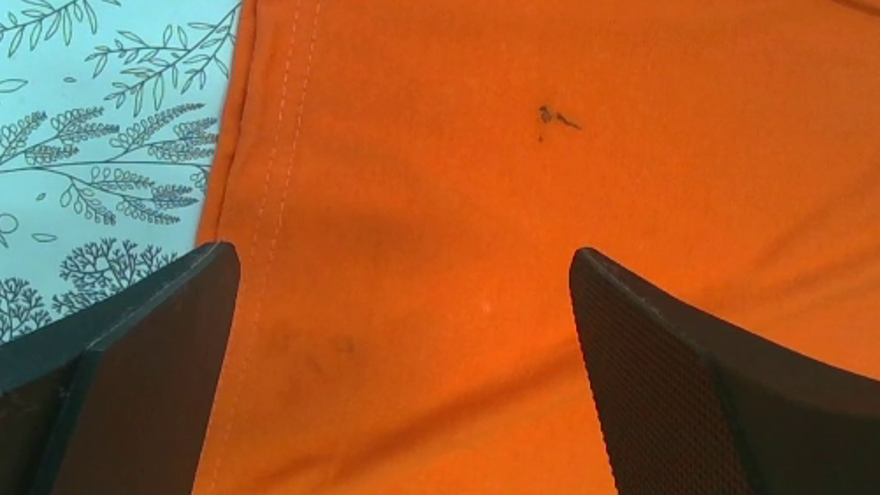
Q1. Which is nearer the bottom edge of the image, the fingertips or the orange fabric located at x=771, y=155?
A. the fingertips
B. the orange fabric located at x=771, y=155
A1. A. the fingertips

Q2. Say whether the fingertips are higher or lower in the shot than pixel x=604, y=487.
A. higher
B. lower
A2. A. higher

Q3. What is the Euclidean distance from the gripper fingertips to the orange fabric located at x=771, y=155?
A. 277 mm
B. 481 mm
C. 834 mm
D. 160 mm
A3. D. 160 mm

